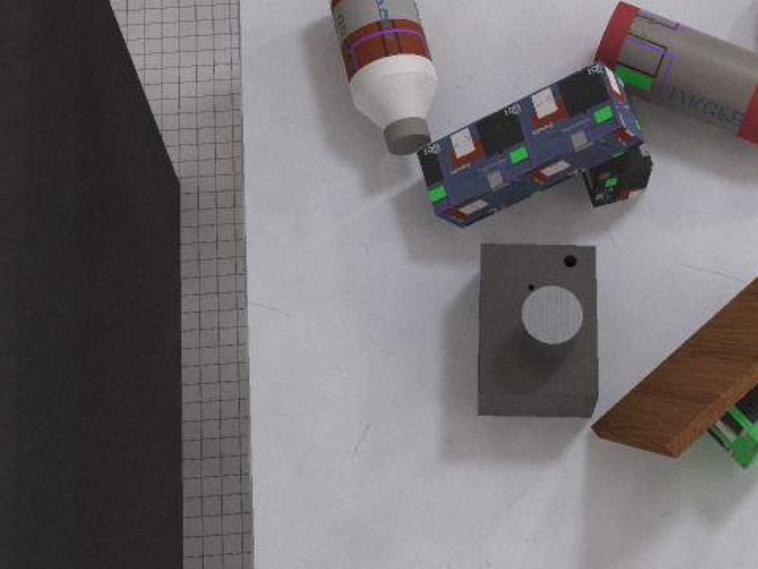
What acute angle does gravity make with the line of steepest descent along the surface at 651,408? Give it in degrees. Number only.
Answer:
27
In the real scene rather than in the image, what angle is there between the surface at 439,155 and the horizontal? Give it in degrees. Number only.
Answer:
28
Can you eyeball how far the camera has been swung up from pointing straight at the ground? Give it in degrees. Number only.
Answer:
20
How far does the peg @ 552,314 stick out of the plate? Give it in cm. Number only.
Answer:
4
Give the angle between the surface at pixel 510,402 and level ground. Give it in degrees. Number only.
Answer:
89
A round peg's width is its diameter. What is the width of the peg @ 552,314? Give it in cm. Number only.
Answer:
4
